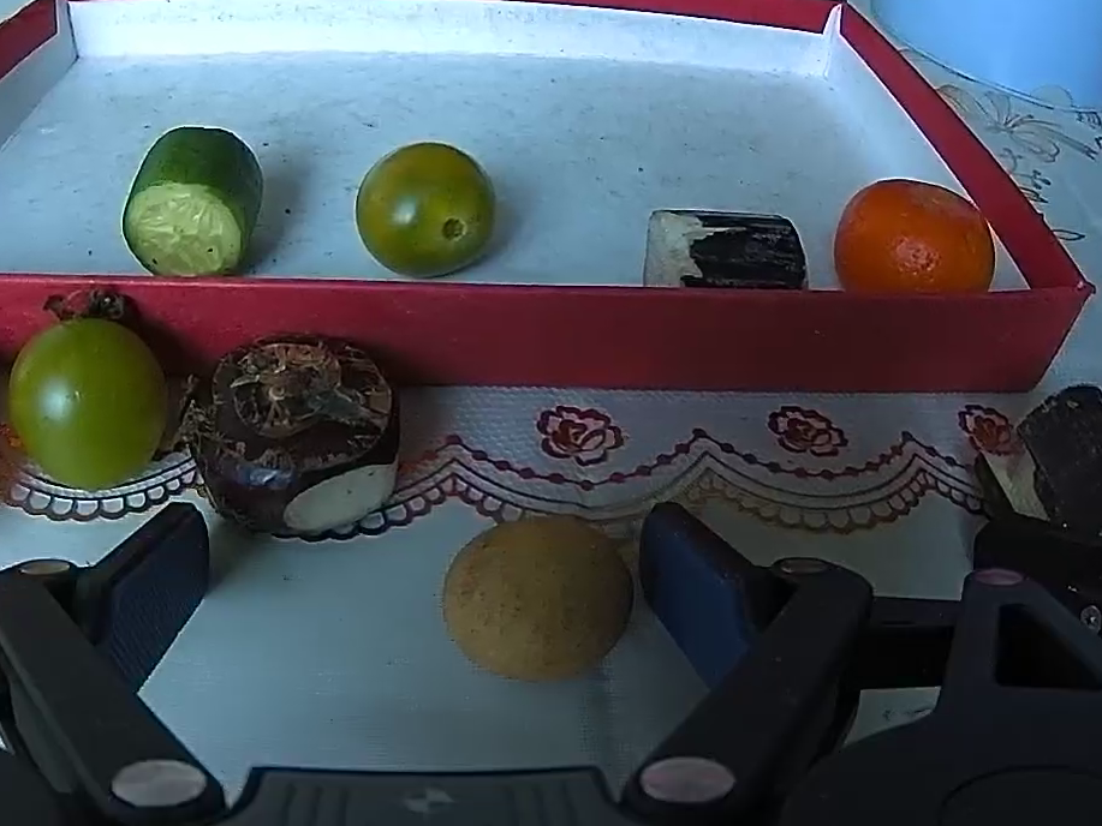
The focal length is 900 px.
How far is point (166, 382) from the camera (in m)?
0.191
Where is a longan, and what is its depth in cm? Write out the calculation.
Location: (537, 598)
Endpoints: (442, 595), (632, 601)
Size in pixels = sqrt((632 - 442)^2 + (601 - 595)^2) = 190 px
Actual size ≈ 3.1 cm
Distance = focal length * actual size / size in pixels = 900 * 3.1 / 190 = 14.7 cm
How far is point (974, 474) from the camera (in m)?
0.176
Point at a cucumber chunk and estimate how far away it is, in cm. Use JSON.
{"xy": [192, 202], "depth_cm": 21.1}
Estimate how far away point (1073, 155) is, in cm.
30.0
